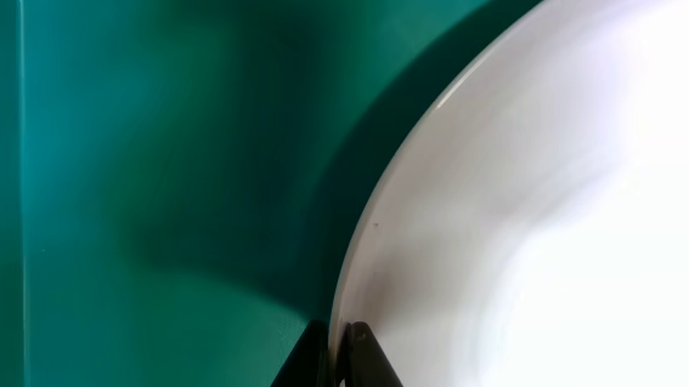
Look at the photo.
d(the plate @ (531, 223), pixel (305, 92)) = 5.7 centimeters
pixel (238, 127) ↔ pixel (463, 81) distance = 4.8 centimeters
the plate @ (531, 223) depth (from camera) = 8.8 centimeters
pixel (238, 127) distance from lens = 8.7 centimeters
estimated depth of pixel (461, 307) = 9.3 centimeters
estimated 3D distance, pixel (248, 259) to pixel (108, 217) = 3.4 centimeters
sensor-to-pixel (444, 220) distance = 8.7 centimeters
